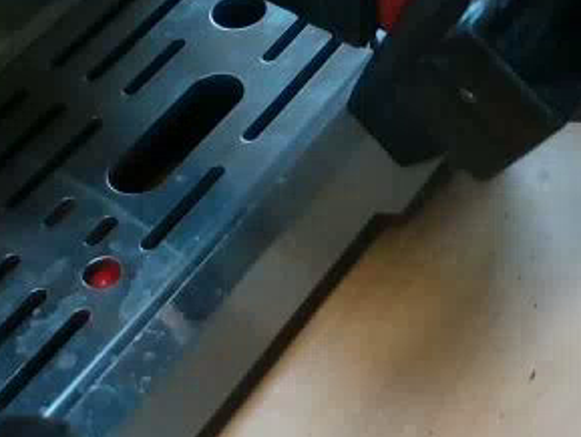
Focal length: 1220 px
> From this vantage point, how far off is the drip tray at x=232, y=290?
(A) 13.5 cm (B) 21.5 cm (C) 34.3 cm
(C) 34.3 cm
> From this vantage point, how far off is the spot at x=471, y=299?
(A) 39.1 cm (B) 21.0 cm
(A) 39.1 cm
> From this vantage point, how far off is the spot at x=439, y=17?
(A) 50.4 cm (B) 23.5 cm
(B) 23.5 cm
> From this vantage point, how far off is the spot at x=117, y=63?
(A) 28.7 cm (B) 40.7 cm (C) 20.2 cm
(B) 40.7 cm
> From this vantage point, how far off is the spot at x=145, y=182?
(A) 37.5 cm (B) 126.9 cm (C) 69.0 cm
(A) 37.5 cm
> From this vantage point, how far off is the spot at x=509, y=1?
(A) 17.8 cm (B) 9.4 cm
(A) 17.8 cm
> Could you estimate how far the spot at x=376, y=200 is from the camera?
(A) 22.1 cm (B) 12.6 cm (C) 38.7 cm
(C) 38.7 cm
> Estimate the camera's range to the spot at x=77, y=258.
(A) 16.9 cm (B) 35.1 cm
(B) 35.1 cm
